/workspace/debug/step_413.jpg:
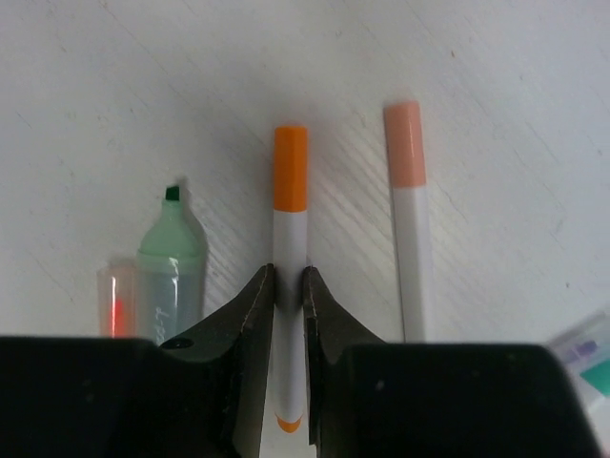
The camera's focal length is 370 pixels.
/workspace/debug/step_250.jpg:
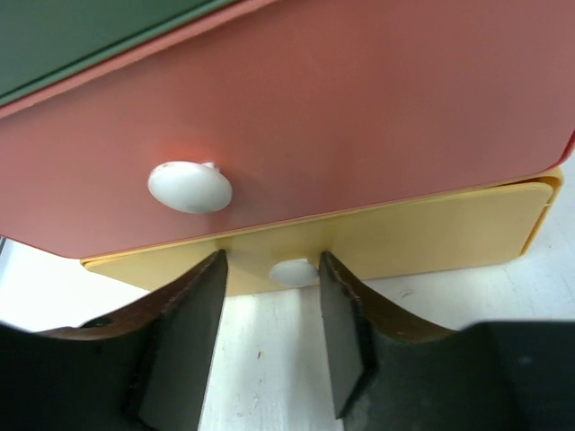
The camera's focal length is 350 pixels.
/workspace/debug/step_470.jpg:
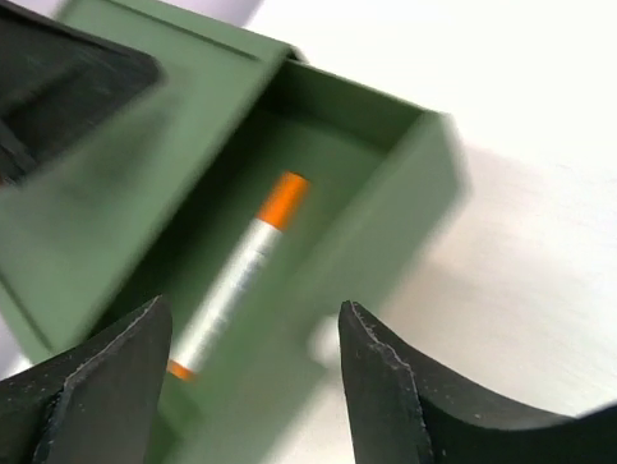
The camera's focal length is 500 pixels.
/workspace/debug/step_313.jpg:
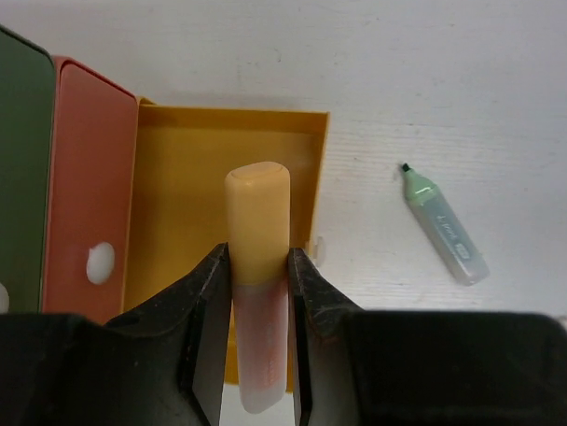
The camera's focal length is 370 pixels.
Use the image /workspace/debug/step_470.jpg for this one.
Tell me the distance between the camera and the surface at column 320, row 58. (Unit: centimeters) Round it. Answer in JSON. {"estimate_cm": 52}
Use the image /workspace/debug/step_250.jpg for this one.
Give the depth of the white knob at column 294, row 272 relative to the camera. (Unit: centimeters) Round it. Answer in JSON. {"estimate_cm": 15}
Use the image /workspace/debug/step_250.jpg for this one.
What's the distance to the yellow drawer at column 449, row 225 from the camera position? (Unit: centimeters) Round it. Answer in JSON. {"estimate_cm": 12}
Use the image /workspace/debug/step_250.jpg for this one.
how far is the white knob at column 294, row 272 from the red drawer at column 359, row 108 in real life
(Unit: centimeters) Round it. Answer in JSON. {"estimate_cm": 9}
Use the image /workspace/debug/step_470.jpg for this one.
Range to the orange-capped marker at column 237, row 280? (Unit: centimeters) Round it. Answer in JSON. {"estimate_cm": 26}
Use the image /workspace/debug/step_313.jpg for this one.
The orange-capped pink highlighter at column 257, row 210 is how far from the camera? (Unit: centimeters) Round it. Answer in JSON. {"estimate_cm": 13}
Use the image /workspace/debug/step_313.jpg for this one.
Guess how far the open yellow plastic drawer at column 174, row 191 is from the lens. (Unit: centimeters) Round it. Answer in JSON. {"estimate_cm": 29}
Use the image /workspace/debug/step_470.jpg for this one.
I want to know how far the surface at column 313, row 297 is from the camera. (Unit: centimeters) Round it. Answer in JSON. {"estimate_cm": 19}
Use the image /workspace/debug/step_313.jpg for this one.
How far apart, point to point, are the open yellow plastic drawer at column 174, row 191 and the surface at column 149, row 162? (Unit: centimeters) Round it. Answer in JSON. {"estimate_cm": 3}
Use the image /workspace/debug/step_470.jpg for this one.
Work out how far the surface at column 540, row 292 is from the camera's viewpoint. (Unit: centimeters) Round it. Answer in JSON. {"estimate_cm": 35}
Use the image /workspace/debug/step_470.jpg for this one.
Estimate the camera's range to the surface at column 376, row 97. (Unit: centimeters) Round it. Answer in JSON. {"estimate_cm": 21}
